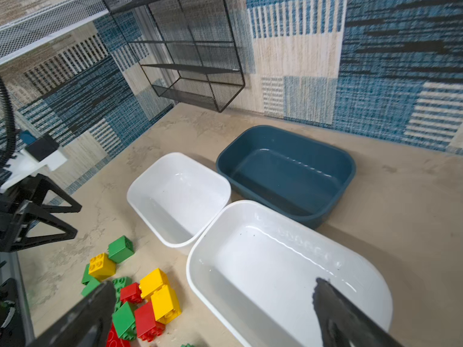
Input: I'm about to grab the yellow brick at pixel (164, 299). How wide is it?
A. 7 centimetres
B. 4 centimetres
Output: B. 4 centimetres
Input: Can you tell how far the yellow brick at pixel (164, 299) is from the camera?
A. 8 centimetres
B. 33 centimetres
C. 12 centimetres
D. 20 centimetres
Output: B. 33 centimetres
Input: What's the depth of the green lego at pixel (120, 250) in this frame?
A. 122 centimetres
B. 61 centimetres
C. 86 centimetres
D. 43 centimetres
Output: D. 43 centimetres
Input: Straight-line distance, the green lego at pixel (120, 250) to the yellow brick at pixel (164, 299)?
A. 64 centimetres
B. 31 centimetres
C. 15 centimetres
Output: C. 15 centimetres
